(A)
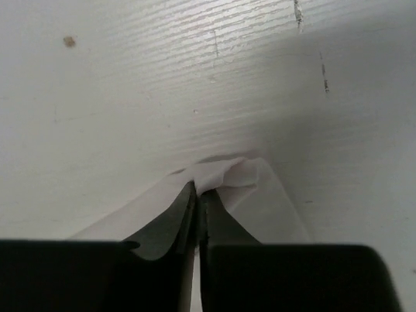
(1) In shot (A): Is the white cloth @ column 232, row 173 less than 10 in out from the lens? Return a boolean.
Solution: true
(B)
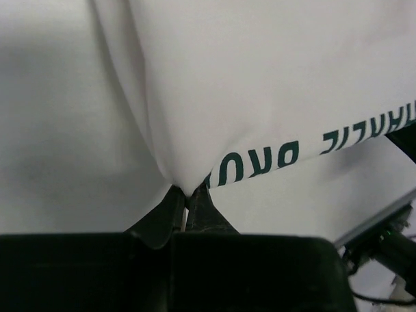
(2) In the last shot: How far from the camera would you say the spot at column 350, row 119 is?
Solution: 6.8 in
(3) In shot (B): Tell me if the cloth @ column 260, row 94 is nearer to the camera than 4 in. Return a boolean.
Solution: false
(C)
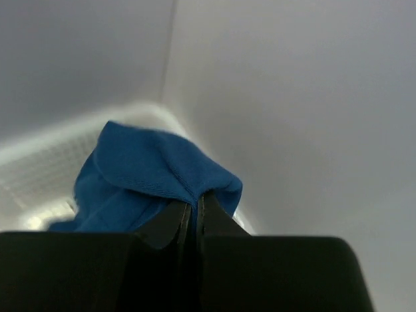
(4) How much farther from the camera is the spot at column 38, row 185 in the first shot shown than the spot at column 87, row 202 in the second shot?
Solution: 1.6 in
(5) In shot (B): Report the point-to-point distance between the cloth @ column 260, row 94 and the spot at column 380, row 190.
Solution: 13.2 in
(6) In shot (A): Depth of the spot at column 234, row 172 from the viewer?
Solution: 6.2 in
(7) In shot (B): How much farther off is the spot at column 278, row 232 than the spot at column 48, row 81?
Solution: 6.5 in
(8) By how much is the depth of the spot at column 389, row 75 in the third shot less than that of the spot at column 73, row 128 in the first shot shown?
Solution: 1.1 in
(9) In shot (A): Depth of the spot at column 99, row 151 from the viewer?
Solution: 6.8 in
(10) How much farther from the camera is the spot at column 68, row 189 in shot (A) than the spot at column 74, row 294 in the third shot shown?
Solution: 6.1 in
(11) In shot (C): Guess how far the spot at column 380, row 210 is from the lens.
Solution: 6.9 in
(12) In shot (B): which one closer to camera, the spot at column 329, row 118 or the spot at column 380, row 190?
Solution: the spot at column 329, row 118
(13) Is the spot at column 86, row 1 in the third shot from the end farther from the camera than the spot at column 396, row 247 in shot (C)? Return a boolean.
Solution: false
